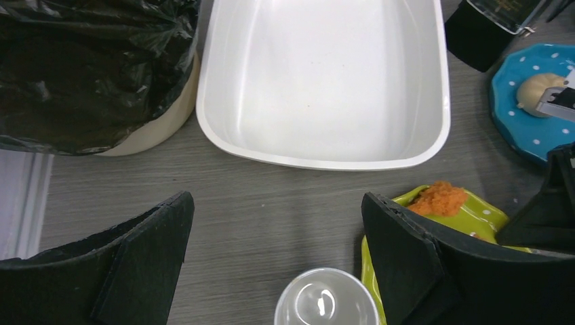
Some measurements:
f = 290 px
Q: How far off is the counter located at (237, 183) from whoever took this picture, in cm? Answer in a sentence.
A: The camera is separated from the counter located at (237, 183) by 36.9 centimetres.
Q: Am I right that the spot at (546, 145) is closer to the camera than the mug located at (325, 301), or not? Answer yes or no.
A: No.
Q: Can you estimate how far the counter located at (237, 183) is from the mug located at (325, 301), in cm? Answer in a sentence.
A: The Euclidean distance from the mug located at (325, 301) to the counter located at (237, 183) measures 17.1 centimetres.
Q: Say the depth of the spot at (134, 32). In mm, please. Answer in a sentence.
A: The z-distance from the camera to the spot at (134, 32) is 200 millimetres.
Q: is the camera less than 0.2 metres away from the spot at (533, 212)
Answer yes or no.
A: No.
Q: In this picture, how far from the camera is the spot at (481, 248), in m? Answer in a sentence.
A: The spot at (481, 248) is at a depth of 0.077 metres.
